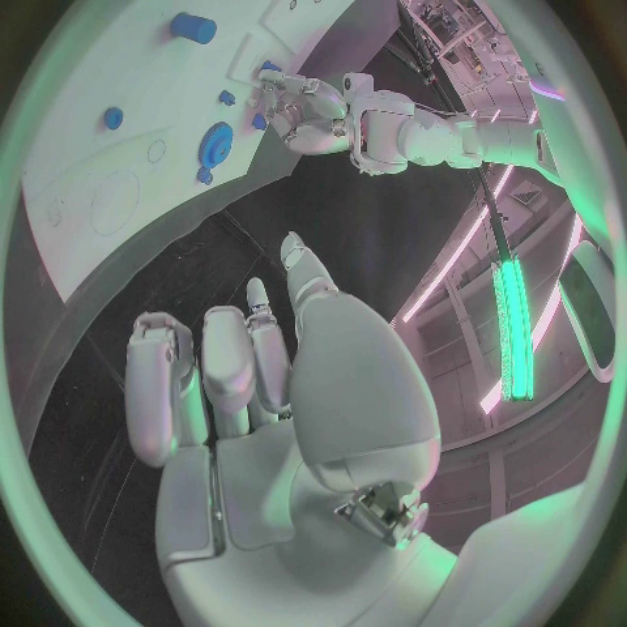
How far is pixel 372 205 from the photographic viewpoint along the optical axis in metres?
0.964

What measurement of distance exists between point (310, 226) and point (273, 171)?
52.1 cm

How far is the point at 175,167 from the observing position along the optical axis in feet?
0.523

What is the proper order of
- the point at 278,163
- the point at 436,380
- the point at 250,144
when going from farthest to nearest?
the point at 436,380
the point at 278,163
the point at 250,144

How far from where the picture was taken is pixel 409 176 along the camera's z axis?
863 mm

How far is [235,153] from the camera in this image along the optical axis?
0.264 metres

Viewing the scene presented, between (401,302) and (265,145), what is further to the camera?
(401,302)

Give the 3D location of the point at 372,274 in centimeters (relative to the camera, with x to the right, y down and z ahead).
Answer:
(46.4, -21.7, 118.7)

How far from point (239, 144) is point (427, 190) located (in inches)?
46.87

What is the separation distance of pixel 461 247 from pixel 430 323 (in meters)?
1.051

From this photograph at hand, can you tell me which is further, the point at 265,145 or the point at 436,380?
the point at 436,380

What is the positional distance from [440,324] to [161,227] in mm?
3184

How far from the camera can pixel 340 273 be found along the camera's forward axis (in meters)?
1.174

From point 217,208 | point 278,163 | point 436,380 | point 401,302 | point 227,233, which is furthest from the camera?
point 436,380

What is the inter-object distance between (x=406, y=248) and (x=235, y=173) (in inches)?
45.67

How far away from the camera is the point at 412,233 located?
104.1 cm

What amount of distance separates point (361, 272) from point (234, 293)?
827 millimetres

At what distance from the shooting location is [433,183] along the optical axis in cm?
87.1

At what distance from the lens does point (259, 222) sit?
2.912 feet

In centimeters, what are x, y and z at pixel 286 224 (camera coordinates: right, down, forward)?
(-12.4, -42.9, 100.2)

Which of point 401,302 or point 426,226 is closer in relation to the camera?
point 426,226

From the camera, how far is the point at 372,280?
1203 mm

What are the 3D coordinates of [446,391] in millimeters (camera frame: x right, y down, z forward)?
(2129, 961, 2114)
